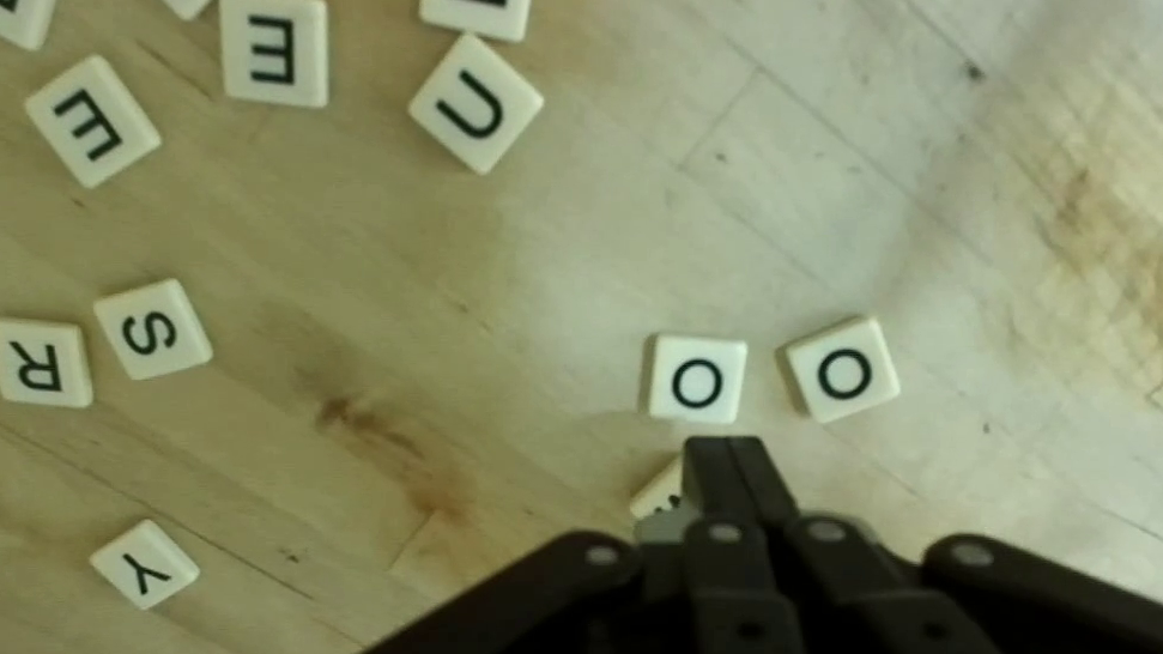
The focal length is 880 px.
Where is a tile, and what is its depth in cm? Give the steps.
Pixel: (476, 104)
Edges: (434, 69), (516, 138)
Apparent size = √((516 - 434)² + (138 - 69)²) = 107 px
Actual size ≈ 1.9 cm
Distance = focal length · actual size / apparent size = 880 · 1.9 / 107 = 15.6 cm
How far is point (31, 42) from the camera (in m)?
0.161
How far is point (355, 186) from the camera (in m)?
0.174
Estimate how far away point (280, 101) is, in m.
0.164
